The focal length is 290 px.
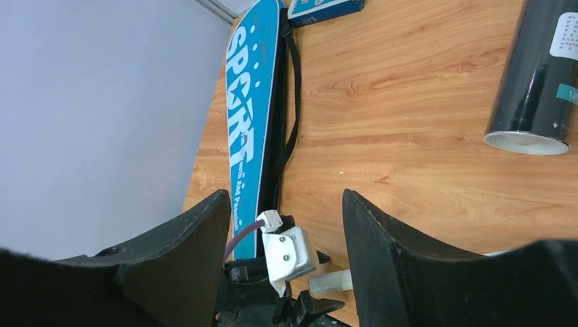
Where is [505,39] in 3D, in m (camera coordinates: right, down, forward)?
(0.269, -0.151, 0.355)

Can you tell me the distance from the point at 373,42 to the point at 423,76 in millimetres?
127

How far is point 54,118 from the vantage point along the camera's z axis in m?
0.67

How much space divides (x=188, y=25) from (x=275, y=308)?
33.41 inches

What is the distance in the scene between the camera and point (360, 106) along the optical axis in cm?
48.2

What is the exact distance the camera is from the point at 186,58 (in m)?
0.88

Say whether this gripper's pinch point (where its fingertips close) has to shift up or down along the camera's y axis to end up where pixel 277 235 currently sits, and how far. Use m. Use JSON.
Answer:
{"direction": "down", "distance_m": 0.056}

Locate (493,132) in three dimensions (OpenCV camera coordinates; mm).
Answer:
(206, -29, 289)

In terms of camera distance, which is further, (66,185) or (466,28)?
(66,185)

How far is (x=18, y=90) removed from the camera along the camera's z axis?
2.071 feet

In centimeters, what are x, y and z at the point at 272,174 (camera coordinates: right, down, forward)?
(-2.6, 2.4, 55.2)

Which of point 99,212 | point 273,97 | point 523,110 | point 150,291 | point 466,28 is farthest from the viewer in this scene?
point 99,212

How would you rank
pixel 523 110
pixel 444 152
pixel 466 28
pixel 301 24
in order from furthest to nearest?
pixel 301 24, pixel 466 28, pixel 444 152, pixel 523 110

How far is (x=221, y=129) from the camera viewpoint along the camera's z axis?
793 mm

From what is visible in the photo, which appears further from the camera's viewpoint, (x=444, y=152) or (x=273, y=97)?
(x=273, y=97)

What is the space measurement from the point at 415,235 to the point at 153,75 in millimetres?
880

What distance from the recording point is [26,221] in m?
0.64

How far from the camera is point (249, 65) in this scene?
746mm

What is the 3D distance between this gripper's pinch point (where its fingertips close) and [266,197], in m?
0.39

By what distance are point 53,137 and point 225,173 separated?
1.325 ft

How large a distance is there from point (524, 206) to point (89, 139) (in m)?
0.85

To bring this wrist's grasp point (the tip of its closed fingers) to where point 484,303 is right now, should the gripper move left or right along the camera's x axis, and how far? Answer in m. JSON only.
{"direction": "right", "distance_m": 0.037}

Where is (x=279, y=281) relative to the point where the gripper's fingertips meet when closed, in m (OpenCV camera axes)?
(-0.001, 0.100, 0.139)

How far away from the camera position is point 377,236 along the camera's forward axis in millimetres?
88

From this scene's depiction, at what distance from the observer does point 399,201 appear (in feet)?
1.29

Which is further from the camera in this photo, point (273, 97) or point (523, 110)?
point (273, 97)

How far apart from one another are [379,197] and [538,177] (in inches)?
6.96
